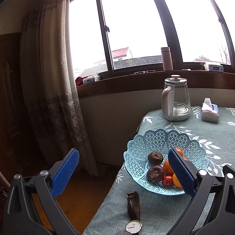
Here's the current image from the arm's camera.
what's the real distance the point at (210, 115) to the point at (195, 162)
(Unit: mm) Just the number.
298
Find the depth of the point at (45, 94). (Unit: mm) Just the number.
857
Guess how far the point at (195, 162) is from the lens. (Unit: mm) Just the number.
223
Say whether the point at (152, 63) sits closer to the lens than the point at (210, 115) does.
nope
Camera-to-point at (120, 111) range in mm? Just the number.
839
